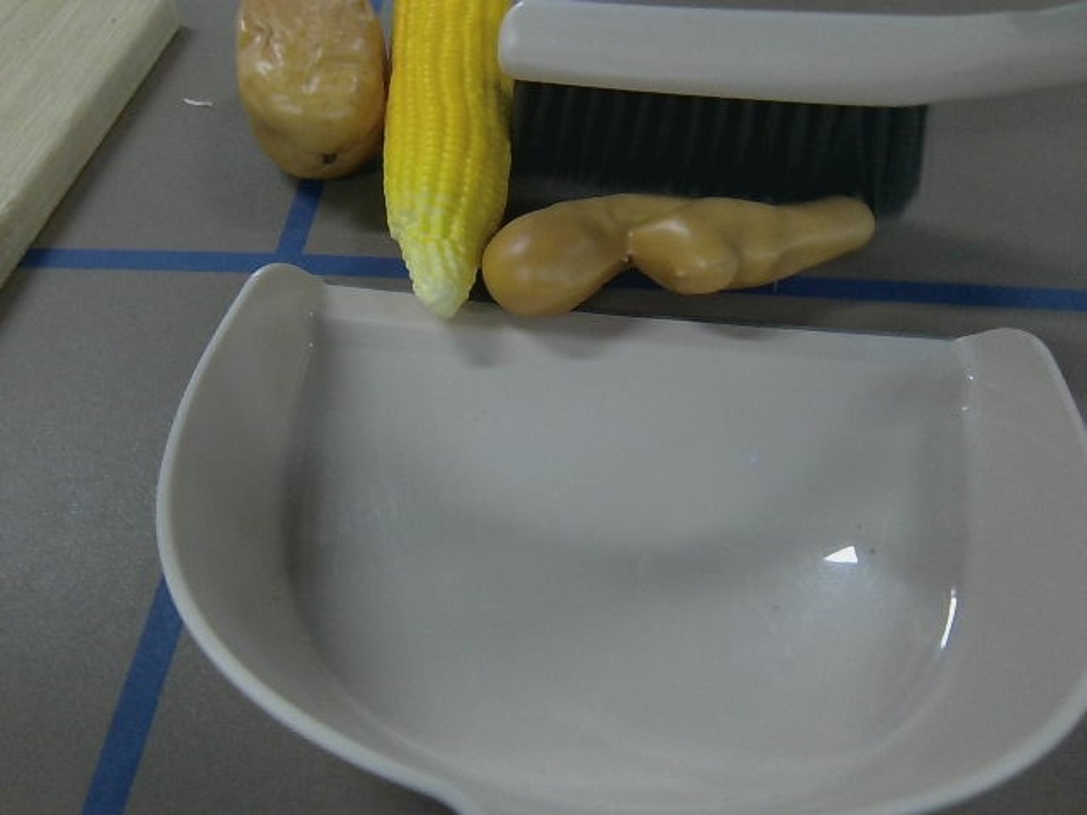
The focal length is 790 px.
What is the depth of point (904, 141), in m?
0.262
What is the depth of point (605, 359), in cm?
25.5
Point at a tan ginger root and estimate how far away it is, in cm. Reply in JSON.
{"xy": [556, 253], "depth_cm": 23.8}
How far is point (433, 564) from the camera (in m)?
0.218
